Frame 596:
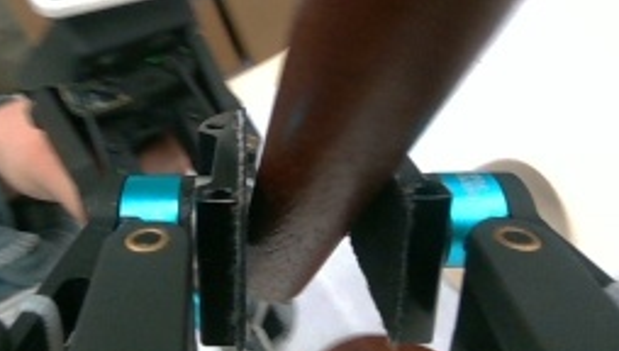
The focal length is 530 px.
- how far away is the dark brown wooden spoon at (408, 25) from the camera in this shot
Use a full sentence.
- The camera is separated from the dark brown wooden spoon at (408, 25) by 56 mm.
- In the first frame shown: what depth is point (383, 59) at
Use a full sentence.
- As far as I can tell, point (383, 59) is 61 mm from the camera.
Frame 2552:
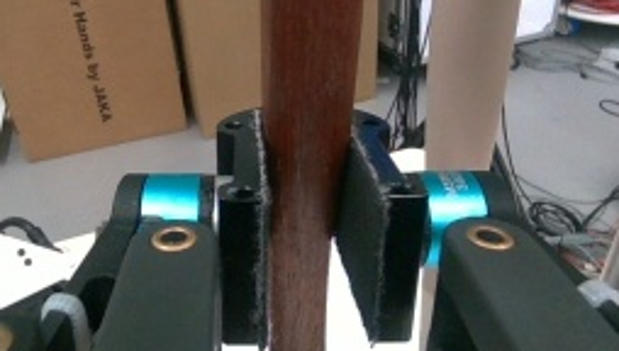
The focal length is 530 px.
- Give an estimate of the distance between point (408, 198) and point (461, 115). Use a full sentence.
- The segment joining point (408, 198) and point (461, 115) has a length of 67 mm.
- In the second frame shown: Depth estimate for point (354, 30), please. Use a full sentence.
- The camera is separated from point (354, 30) by 83 mm.
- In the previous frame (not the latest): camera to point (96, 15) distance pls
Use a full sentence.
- Point (96, 15) lies at roughly 160 mm from the camera.
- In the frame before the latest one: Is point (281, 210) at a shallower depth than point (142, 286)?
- nope
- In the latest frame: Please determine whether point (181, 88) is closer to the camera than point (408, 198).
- nope
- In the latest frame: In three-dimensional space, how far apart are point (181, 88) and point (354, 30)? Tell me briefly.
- Straight-line distance, point (181, 88) to point (354, 30): 2048 mm.
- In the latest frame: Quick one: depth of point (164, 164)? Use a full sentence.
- The distance between the camera and point (164, 164) comes out to 1864 mm.
